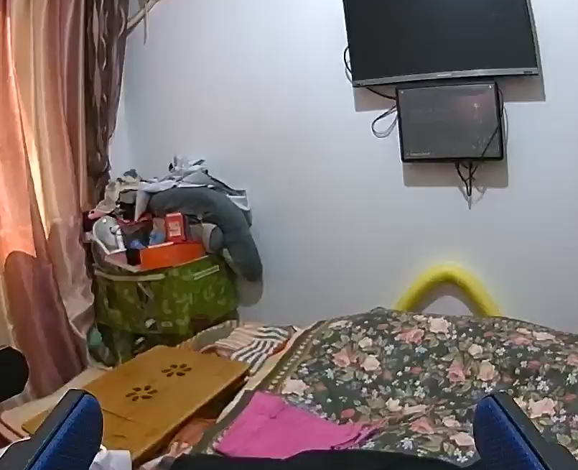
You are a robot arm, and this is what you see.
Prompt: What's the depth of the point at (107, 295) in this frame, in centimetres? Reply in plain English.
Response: From the viewpoint of this photo, the point at (107, 295) is 194.4 centimetres away.

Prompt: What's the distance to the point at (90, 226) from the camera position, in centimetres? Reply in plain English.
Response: The point at (90, 226) sits 201.4 centimetres from the camera.

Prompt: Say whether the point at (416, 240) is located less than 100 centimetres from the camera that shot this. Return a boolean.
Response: False

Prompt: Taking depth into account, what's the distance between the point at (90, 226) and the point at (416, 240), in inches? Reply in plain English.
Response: The distance of the point at (90, 226) from the point at (416, 240) is about 59.0 inches.

